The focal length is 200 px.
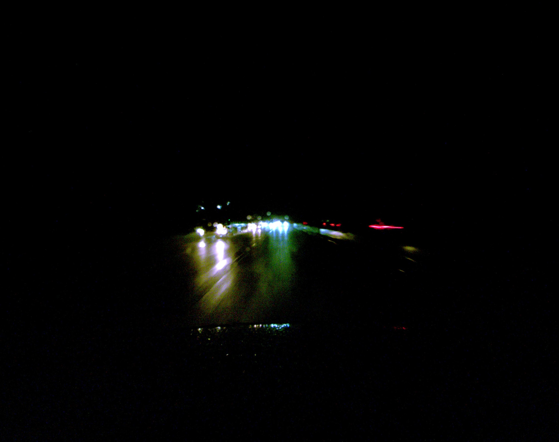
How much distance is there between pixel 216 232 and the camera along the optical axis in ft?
67.7

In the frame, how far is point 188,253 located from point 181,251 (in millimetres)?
1115

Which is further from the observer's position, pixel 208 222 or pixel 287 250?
pixel 208 222

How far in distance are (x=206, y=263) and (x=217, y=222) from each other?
1301 cm

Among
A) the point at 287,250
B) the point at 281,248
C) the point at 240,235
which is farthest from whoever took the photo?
the point at 240,235

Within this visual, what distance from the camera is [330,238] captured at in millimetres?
14011

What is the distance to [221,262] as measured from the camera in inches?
329

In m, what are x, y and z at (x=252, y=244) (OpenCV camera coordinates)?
(-2.14, 1.58, 14.77)

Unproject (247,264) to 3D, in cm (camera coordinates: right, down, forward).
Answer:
(-131, 163, 779)

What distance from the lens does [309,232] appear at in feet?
79.3

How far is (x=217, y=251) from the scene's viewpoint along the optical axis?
455 inches

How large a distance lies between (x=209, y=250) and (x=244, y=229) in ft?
67.6

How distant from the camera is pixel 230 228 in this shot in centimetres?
2376

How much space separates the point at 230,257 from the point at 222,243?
6852 mm

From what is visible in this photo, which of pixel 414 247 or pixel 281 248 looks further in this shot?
pixel 281 248

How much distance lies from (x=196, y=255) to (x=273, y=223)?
69.3m

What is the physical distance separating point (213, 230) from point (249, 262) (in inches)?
543

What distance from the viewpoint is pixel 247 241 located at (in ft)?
55.0

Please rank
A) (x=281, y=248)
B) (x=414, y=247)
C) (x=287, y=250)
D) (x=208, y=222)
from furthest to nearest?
(x=208, y=222), (x=281, y=248), (x=287, y=250), (x=414, y=247)

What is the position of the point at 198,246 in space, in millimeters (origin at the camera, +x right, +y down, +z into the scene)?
(-6017, 1720, 14405)

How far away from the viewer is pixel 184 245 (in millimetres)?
15384

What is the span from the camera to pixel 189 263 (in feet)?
27.6

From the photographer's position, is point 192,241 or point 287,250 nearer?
point 287,250
